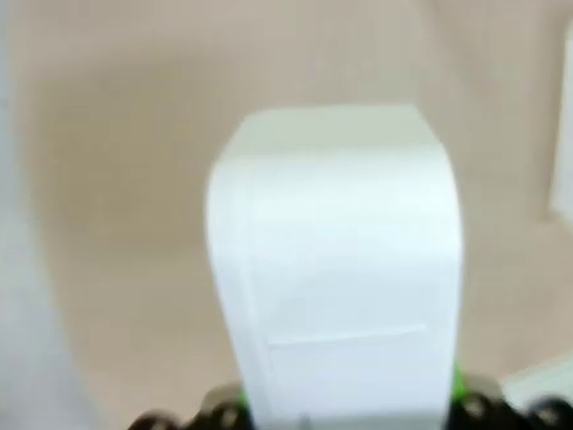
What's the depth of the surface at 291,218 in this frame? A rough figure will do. 9 cm
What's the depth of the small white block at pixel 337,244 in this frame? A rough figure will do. 9 cm
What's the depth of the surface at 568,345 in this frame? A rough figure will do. 52 cm
